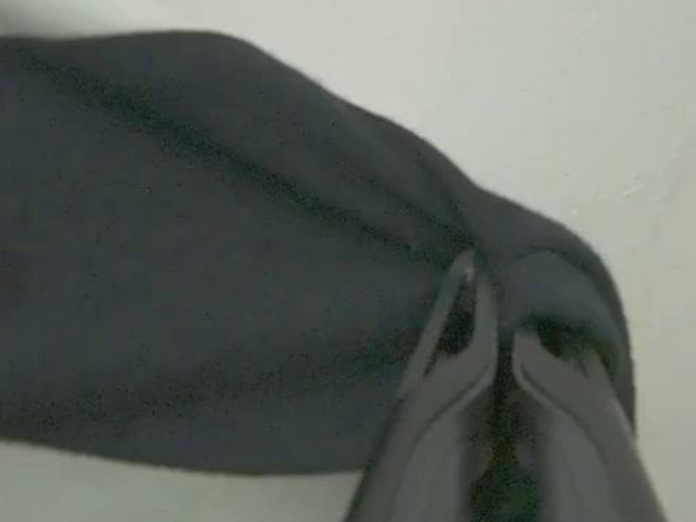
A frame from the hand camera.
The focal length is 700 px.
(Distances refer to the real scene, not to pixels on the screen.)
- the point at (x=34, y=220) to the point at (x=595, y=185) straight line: 6 inches
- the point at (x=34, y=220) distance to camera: 8 inches
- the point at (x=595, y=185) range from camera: 8 inches
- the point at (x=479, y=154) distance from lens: 8 inches
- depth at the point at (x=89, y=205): 8 inches
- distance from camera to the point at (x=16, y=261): 8 inches
